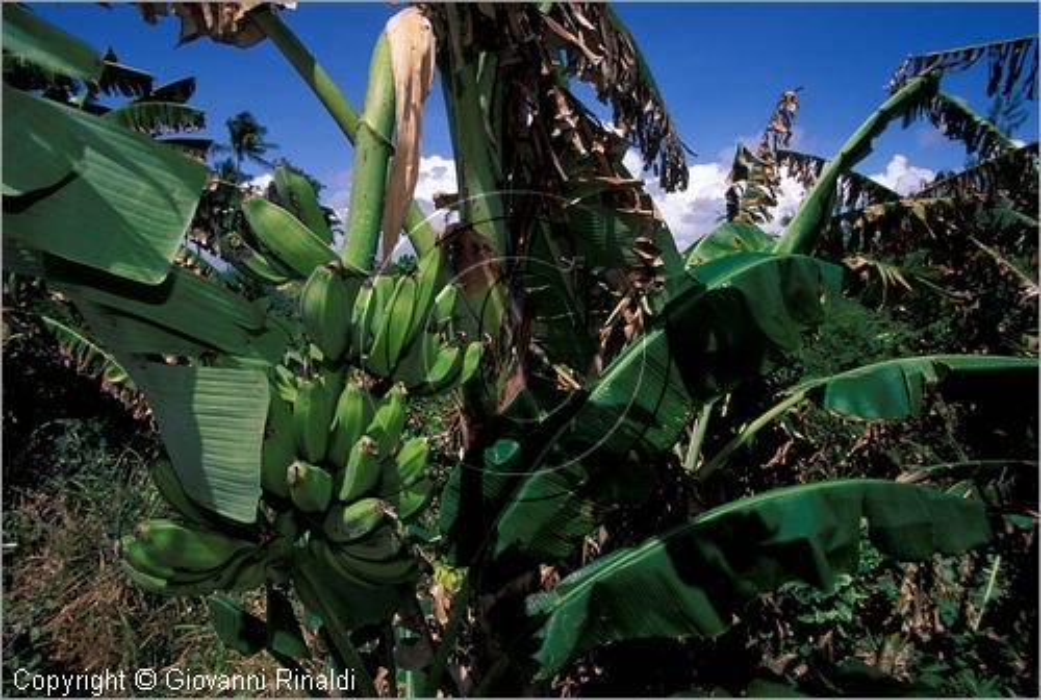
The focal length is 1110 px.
Query: the depth at the green banana at (277, 446) (feet)? Roughly is fine. Write numbers in words.
Result: Five feet.
Query: Okay, how far behind the spot at pixel (184, 334) does the spot at pixel (760, 288) sit (feet)? Roughly is fine. Write numbers in words.
Result: Two feet.
Query: How far is the banana stalk at (371, 161) from where the picture was taken (feet)? Roughly is fine. Write numbers in words.
Result: Five feet.
Query: Quick check: how far is the banana stalk at (371, 161) from the spot at pixel (377, 371) (feet)? Roughly is fine. Write numbers in words.
Result: One foot.
Query: Camera-to-spot at pixel (7, 236) range (feet)? Roughly is fine. Write numbers in words.
Result: Five feet.
Query: the depth at the spot at pixel (377, 371) (feet)? Roughly is fine. Write numbers in words.
Result: Six feet.
Query: distance the green banana at (277, 446) and the spot at pixel (760, 288)
Use feet. Roughly is fine. Write numbers in words.
Result: Three feet.
